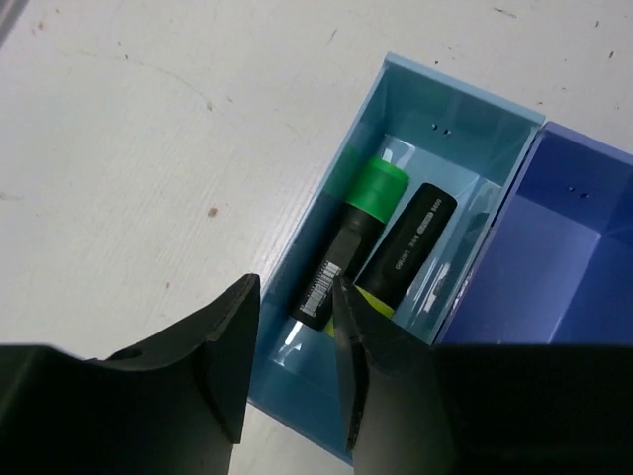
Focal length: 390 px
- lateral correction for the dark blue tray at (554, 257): Right: 146 mm
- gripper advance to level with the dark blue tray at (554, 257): 52 mm
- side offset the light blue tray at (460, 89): Right: 71 mm
